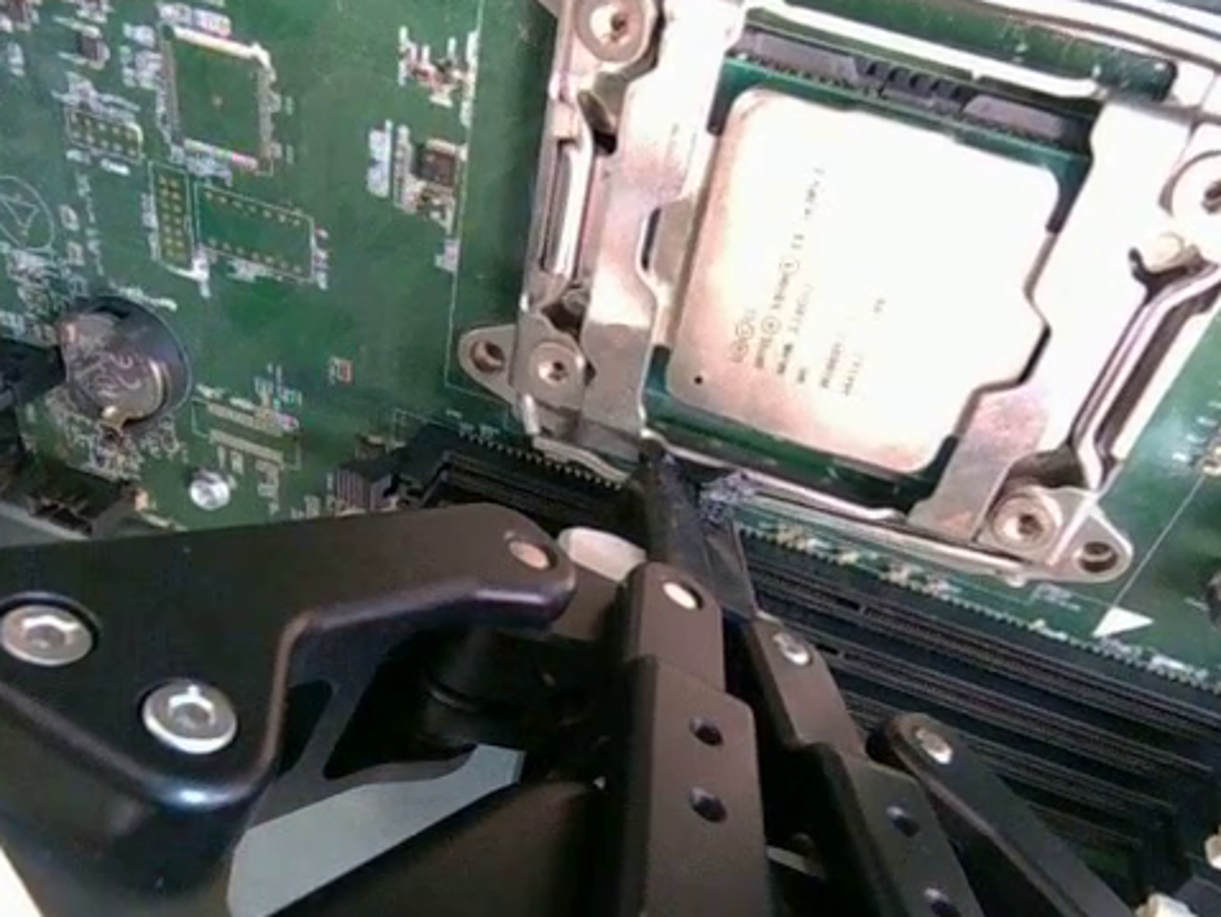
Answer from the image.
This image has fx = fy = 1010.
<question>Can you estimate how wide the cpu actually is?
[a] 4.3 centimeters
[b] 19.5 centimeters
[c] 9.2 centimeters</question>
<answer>[a] 4.3 centimeters</answer>
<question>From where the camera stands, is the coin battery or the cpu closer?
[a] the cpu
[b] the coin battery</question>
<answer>[a] the cpu</answer>
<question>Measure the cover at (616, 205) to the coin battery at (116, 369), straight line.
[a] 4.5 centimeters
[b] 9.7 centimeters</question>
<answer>[b] 9.7 centimeters</answer>
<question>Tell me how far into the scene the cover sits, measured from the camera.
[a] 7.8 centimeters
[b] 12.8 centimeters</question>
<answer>[b] 12.8 centimeters</answer>
